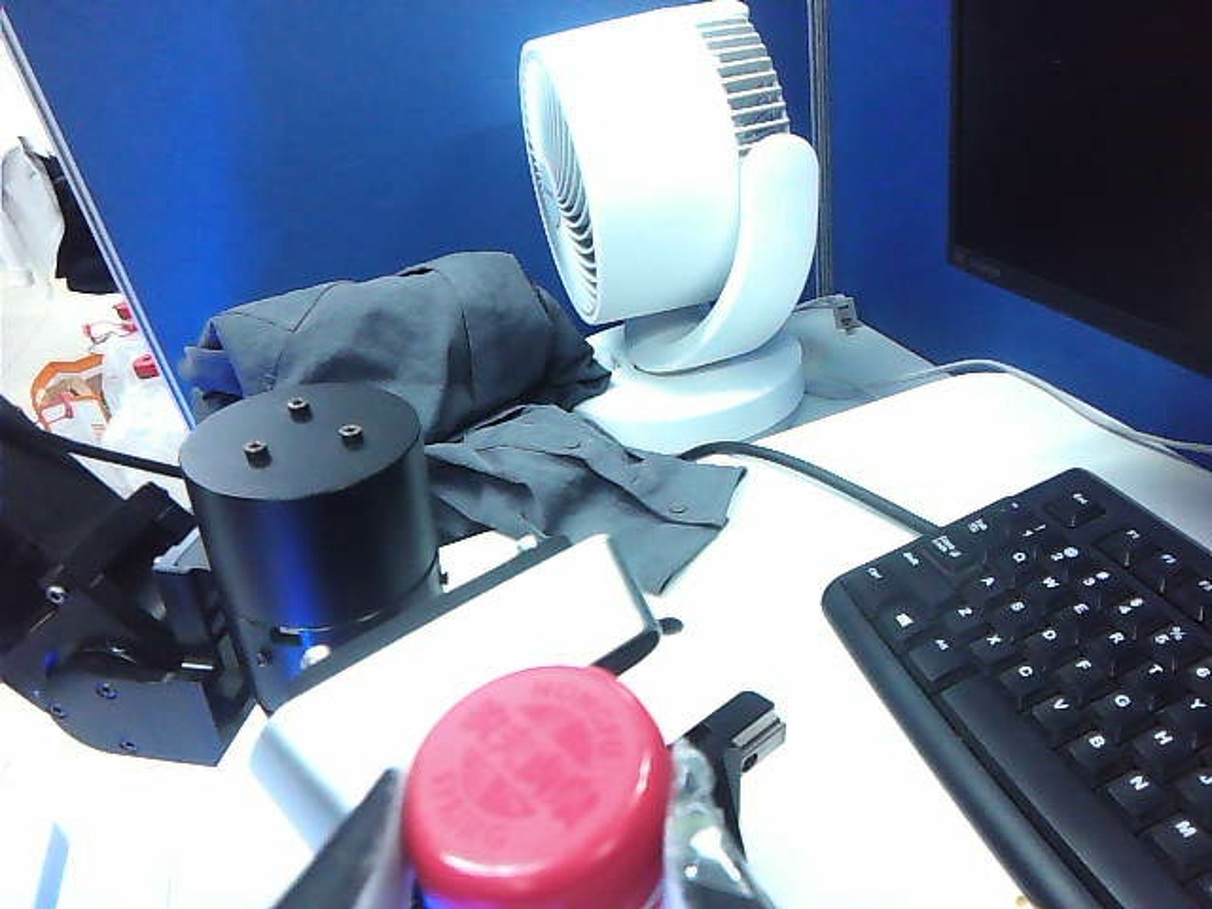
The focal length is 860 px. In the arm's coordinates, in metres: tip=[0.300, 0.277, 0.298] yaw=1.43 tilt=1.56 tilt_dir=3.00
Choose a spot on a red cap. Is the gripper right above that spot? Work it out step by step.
Red cap: pixel (540, 777)
Going straight down, the gripper lands at: (536, 787)
Offset right in the image ≈ 0.002 m
Offset up in the image ≈ -0.003 m
Image right, in the arm's axes = (cos(yaw), sin(yaw)) = (cos(1.43), sin(1.43)) = (0.140, 0.990)
Image up, in the arm's axes = (-sin(yaw), cos(yaw)) = (-0.990, 0.140)
Move = offset right × image right + offset up × image up = 0.002 × (0.140, 0.990) + (-0.003) × (-0.990, 0.140) = (0.003, 0.002) m
New position = tip + move = (0.300, 0.277) + (0.003, 0.002) = (0.303, 0.279) m
Distance to move = √(0.003² + 0.002²) = 0.004 m
Lined up (within 0.02 m)? 0.004 < 0.02, so yes
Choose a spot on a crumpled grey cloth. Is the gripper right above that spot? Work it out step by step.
Crumpled grey cloth: pixel (438, 362)
Going straight down, the gripper lands at: (536, 787)
Offset right in the image ≈ -0.123 m
Offset up in the image ≈ 0.404 m
Image right, in the arm's axes = (cos(yaw), sin(yaw)) = (cos(1.43), sin(1.43)) = (0.140, 0.990)
Image up, in the arm's axes = (-sin(yaw), cos(yaw)) = (-0.990, 0.140)
Move = offset right × image right + offset up × image up = -0.123 × (0.140, 0.990) + 0.404 × (-0.990, 0.140) = (-0.417, -0.065) m
New position = tip + move = (0.300, 0.277) + (-0.417, -0.065) = (-0.117, 0.212) m
Distance to move = √((-0.417)² + (-0.065)²) = 0.422 m
Lined up (within 0.02 m)? 0.422 ≥ 0.02, so no
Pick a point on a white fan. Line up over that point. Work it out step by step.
White fan: pixel (663, 211)
Going straight down, the gripper lands at: (536, 787)
Offset right in the image ≈ 0.020 m
Offset up in the image ≈ 0.444 m
Image right, in the arm's axes = (cos(yaw), sin(yaw)) = (cos(1.43), sin(1.43)) = (0.140, 0.990)
Image up, in the arm's axes = (-sin(yaw), cos(yaw)) = (-0.990, 0.140)
Move = offset right × image right + offset up × image up = 0.020 × (0.140, 0.990) + 0.444 × (-0.990, 0.140) = (-0.437, 0.082) m
New position = tip + move = (0.300, 0.277) + (-0.437, 0.082) = (-0.137, 0.359) m
Distance to move = √((-0.437)² + 0.082²) = 0.445 m
Lined up already (within 0.02 m)? 0.445 ≥ 0.02, so no
